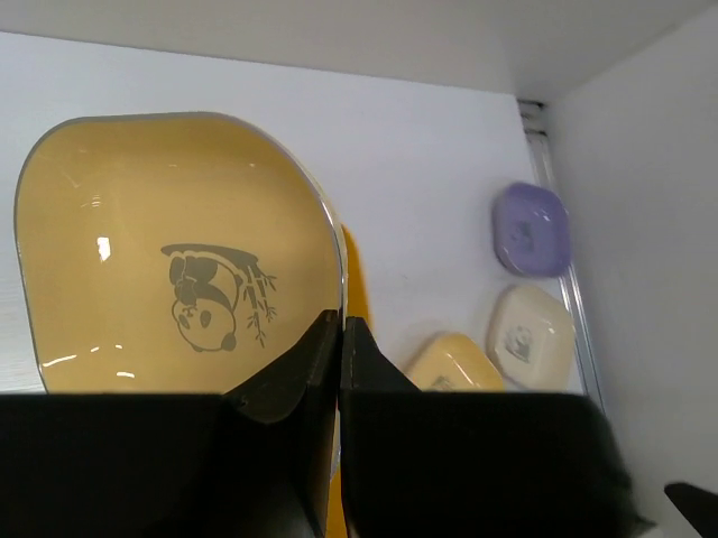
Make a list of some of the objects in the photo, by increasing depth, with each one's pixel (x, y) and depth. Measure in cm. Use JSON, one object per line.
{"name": "yellow small dish", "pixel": [167, 252], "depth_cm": 18.7}
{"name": "yellow small dish", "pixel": [451, 362], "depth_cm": 58.3}
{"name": "cream small dish", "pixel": [531, 334], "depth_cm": 66.0}
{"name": "purple small dish", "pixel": [530, 222], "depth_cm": 69.8}

